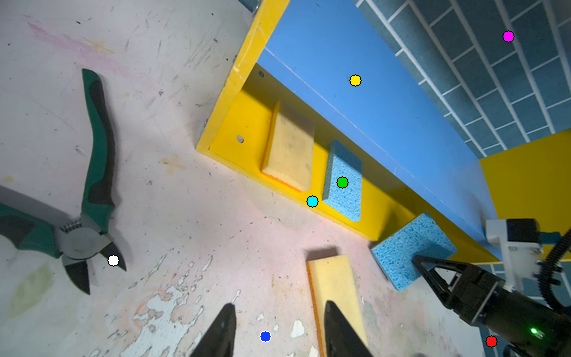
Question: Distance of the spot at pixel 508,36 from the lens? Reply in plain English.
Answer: Measured from the camera, the spot at pixel 508,36 is 35.7 centimeters away.

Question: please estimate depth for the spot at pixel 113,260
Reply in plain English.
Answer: The distance from the camera to the spot at pixel 113,260 is 16.3 centimeters.

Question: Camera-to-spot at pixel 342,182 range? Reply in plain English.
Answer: The camera's distance to the spot at pixel 342,182 comes out to 33.1 centimeters.

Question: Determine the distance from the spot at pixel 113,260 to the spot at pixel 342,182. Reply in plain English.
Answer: The distance of the spot at pixel 113,260 from the spot at pixel 342,182 is about 30.1 centimeters.

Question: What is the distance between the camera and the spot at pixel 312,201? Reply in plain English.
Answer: The camera depth at the spot at pixel 312,201 is 30.1 centimeters.

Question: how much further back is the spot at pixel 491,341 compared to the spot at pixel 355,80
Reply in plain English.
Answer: Relative to the spot at pixel 355,80, the spot at pixel 491,341 is further back by 36.8 centimeters.

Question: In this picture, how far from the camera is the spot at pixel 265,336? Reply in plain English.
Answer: The camera sees the spot at pixel 265,336 at a depth of 22.1 centimeters.

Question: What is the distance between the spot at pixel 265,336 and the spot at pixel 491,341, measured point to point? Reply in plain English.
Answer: As the crow flies, the spot at pixel 265,336 to the spot at pixel 491,341 is 73.5 centimeters.

